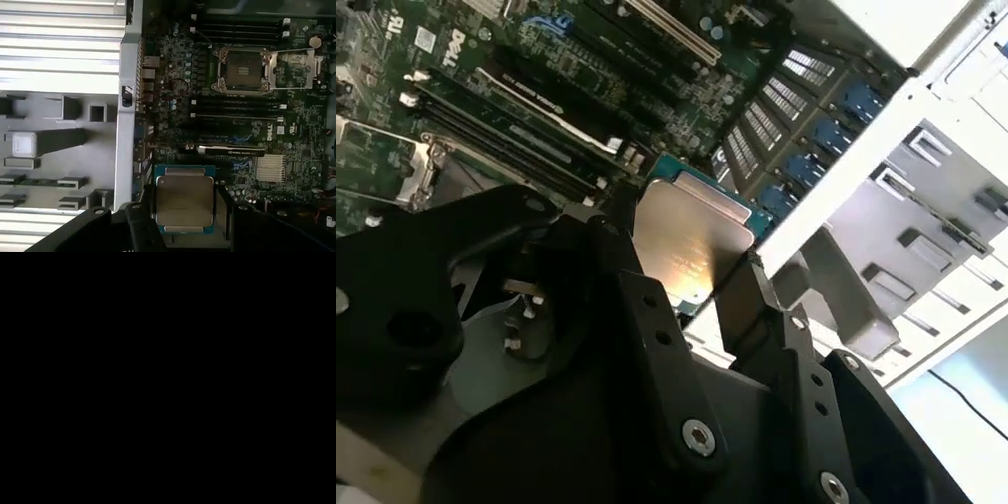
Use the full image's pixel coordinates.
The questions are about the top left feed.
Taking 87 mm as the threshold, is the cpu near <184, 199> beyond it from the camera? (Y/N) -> Y.
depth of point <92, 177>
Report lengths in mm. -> 369 mm or so.
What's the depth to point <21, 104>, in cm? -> The camera is 36.7 cm from point <21, 104>.
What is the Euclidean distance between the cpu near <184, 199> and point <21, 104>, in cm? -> Somewhere around 36.1 cm.
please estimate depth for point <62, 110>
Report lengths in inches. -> The camera is 12.9 in from point <62, 110>.
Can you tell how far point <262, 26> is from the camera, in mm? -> The depth is 337 mm.
